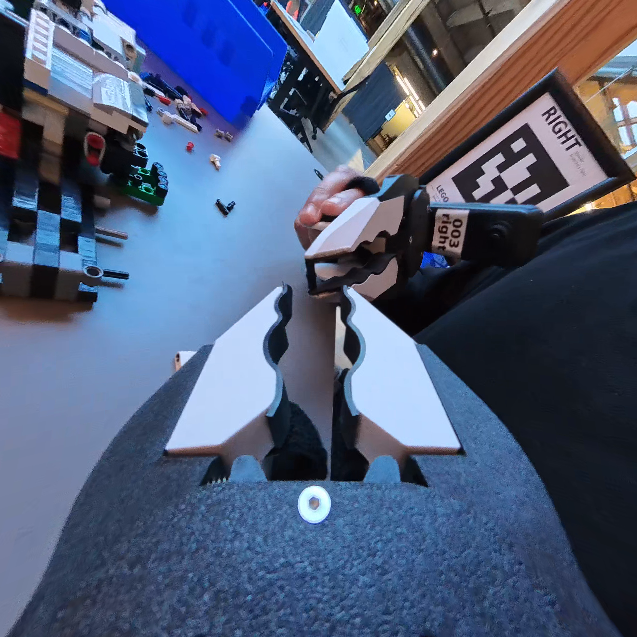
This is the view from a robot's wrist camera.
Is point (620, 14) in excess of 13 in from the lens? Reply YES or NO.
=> YES
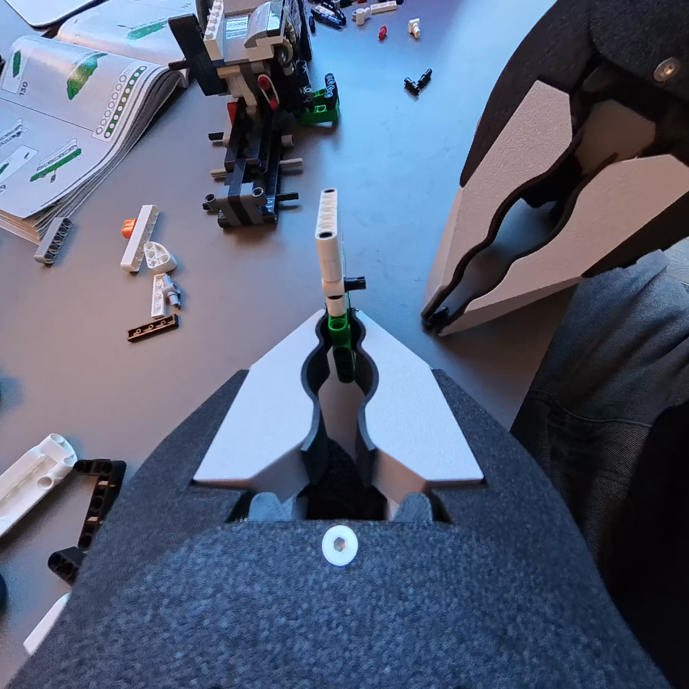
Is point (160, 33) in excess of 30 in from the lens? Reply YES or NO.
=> NO
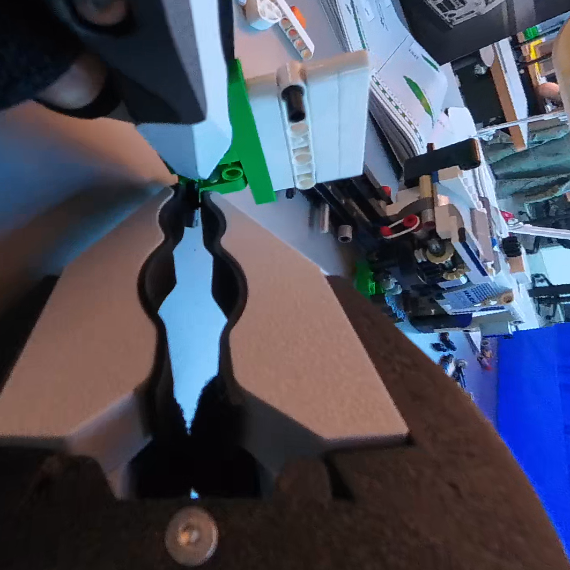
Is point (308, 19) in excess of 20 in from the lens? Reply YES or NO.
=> NO
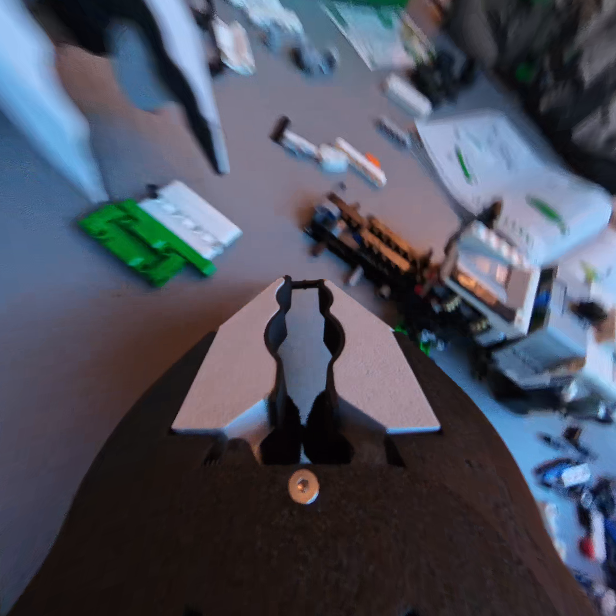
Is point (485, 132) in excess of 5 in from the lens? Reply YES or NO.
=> YES
